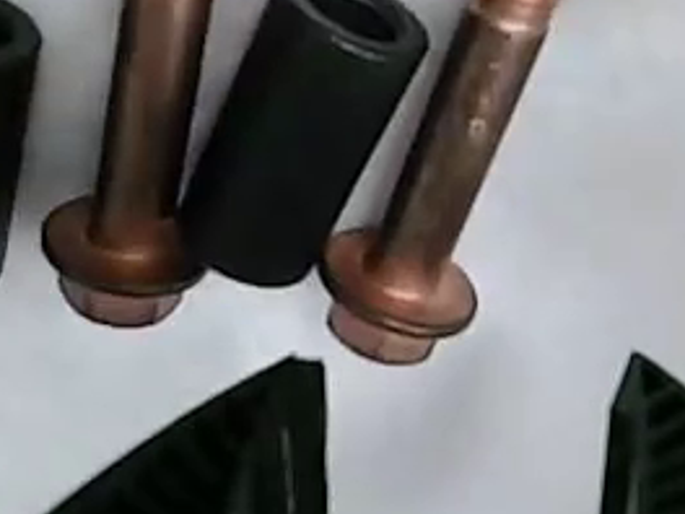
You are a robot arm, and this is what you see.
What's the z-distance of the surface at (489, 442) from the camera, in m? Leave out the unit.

0.186

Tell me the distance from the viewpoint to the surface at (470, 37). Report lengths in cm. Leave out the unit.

14.3

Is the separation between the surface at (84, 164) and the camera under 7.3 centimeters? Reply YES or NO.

NO

